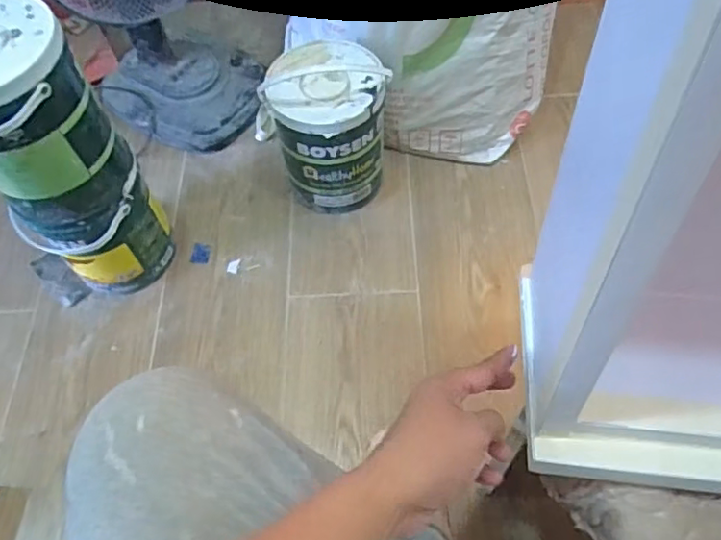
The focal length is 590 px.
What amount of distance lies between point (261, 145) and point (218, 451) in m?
0.819

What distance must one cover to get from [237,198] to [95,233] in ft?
0.981

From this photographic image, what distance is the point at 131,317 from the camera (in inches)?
37.07

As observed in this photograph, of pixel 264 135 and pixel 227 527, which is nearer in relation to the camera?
pixel 227 527

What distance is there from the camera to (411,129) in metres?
1.008

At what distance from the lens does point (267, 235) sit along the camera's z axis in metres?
1.003

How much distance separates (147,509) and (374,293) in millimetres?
617

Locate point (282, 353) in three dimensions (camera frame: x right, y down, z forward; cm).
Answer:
(-11.8, 12.5, 89.6)

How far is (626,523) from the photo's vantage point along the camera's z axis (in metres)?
0.437

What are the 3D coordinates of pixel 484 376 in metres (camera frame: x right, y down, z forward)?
(0.091, 0.078, 0.437)

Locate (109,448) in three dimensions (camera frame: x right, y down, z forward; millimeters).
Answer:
(-151, 107, 357)

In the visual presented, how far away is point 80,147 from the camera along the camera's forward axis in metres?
0.715

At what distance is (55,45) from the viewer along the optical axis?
64.5 centimetres

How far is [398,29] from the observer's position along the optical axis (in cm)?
90.1

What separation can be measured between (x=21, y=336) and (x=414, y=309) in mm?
622

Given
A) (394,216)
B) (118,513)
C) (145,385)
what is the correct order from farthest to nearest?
1. (394,216)
2. (145,385)
3. (118,513)

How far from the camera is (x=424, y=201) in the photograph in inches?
40.08

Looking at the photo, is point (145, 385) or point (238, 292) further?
point (238, 292)

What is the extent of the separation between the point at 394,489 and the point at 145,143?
94.7cm

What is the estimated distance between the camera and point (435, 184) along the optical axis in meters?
1.034

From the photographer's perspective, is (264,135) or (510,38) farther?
(264,135)

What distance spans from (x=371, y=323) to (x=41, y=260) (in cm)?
57.0

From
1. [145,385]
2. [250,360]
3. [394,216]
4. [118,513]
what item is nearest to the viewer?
[118,513]
